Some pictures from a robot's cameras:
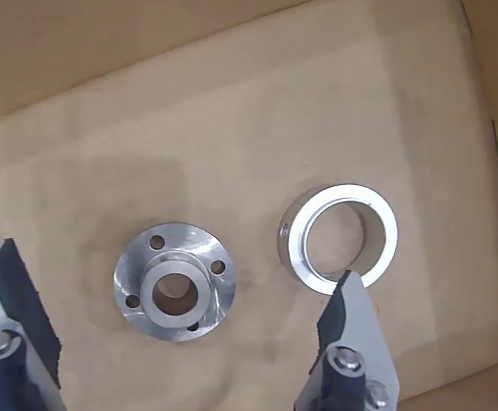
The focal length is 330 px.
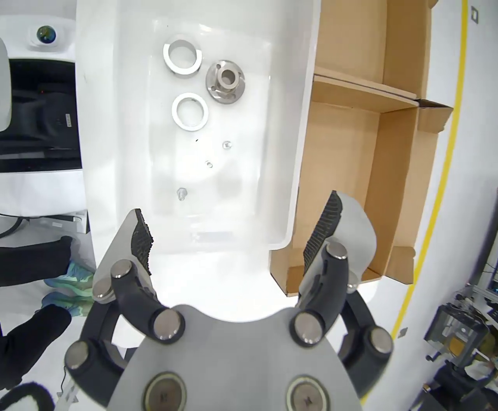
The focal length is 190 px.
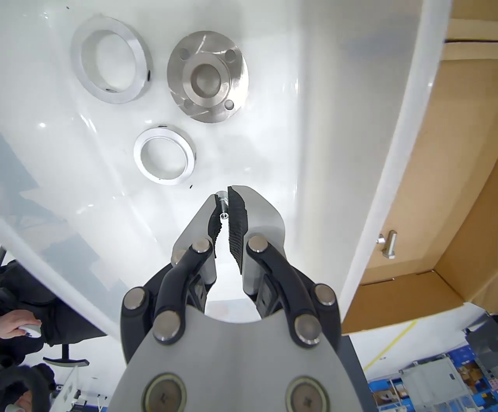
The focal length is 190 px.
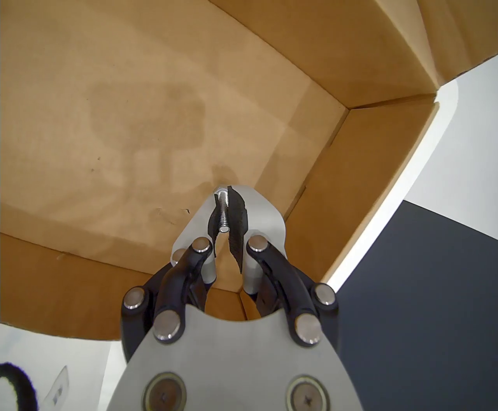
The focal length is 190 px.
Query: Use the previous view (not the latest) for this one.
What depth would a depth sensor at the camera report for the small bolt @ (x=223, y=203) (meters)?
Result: 0.127 m
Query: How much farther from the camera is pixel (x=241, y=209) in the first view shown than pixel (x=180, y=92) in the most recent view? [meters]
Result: 0.031 m
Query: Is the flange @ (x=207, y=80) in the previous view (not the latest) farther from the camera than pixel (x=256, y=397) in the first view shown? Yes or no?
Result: no
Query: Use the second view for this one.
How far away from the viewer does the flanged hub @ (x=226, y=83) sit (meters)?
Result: 0.249 m
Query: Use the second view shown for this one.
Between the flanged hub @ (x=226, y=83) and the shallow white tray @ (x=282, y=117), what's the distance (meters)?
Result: 0.092 m
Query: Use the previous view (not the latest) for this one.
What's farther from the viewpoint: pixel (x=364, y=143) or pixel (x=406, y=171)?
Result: pixel (x=406, y=171)
